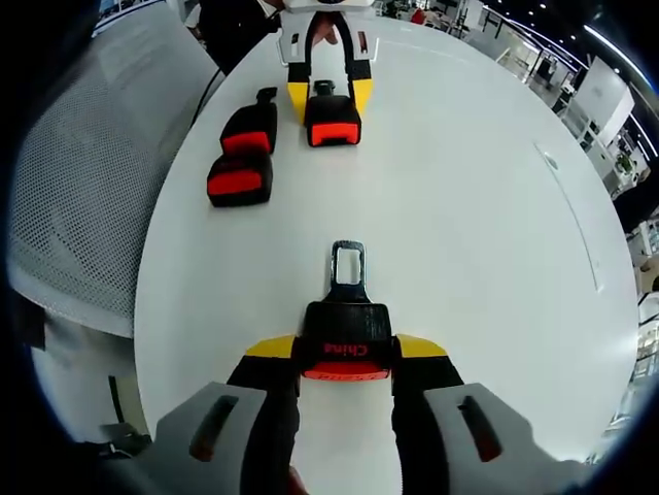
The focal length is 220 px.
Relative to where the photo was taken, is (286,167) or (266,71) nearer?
(286,167)

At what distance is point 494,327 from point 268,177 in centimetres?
21.5

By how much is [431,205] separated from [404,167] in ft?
0.154

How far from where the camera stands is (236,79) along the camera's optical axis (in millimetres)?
274

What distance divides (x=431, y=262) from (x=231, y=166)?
169 mm

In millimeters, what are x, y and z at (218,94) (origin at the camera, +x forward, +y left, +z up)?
(251, 193, 248)

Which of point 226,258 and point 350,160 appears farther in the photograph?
point 350,160

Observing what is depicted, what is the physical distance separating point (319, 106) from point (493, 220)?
20.6 centimetres

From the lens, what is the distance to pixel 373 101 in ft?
0.788

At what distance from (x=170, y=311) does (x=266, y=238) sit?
97 millimetres

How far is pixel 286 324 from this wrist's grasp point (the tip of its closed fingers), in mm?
39

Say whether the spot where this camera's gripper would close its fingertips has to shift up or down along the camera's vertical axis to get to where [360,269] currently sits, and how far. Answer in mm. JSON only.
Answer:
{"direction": "up", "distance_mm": 46}

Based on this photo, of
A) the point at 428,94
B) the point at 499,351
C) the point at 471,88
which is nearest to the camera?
the point at 499,351

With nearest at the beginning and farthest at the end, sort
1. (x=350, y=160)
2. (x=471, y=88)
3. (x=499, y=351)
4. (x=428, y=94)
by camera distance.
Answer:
(x=499, y=351)
(x=350, y=160)
(x=428, y=94)
(x=471, y=88)

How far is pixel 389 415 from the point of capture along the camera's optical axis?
10.9cm

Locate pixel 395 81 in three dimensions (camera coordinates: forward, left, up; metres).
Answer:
(0.273, -0.096, 0.270)

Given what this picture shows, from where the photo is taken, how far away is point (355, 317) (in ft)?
0.382

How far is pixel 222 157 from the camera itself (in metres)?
0.152

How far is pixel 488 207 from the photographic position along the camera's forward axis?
183 mm

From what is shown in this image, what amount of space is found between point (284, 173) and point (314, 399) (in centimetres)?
17.6

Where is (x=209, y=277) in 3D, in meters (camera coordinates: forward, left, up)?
(0.138, 0.093, -0.022)

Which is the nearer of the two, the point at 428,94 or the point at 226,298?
the point at 226,298

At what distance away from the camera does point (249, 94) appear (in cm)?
24.6

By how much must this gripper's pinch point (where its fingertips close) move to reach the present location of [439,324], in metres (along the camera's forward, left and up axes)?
(0.011, -0.068, 0.007)

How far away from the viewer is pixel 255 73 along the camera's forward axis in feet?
0.926

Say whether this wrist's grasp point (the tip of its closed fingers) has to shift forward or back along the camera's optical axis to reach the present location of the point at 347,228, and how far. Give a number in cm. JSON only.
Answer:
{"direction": "forward", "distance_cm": 3.6}

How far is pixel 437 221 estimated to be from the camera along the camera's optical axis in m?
0.170
